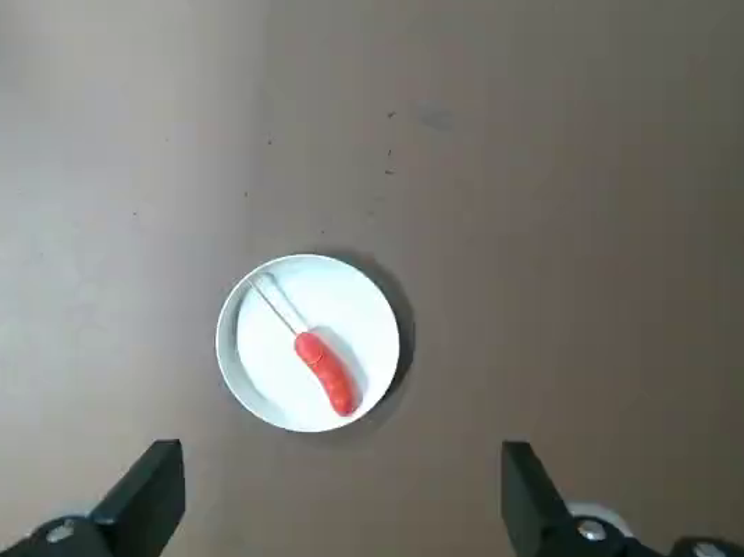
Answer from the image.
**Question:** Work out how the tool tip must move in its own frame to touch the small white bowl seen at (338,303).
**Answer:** left 3.1 cm, down 3.6 cm, forward 38.7 cm

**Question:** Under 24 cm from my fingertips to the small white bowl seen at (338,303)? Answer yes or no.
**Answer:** no

